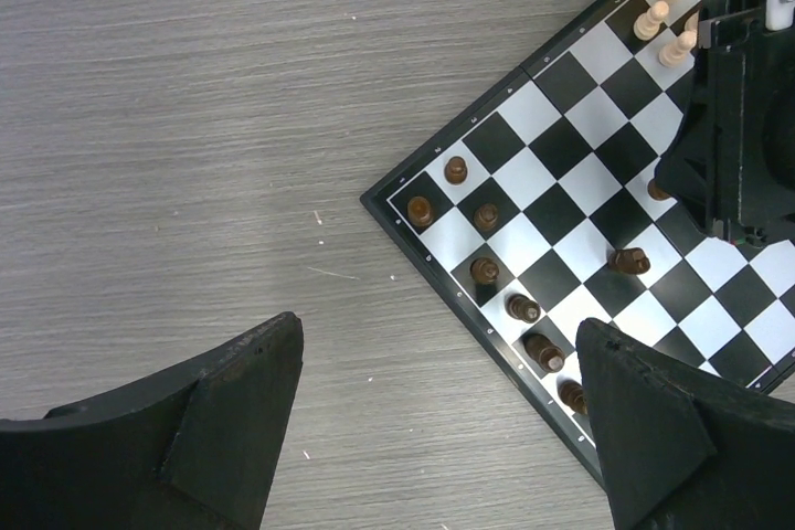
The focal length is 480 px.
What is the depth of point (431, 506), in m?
0.333
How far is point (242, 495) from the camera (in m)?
0.105
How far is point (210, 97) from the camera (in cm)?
33.6
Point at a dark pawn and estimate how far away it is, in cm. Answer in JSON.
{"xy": [629, 262], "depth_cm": 28.9}
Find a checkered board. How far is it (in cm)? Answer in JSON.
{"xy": [561, 138], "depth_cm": 32.1}
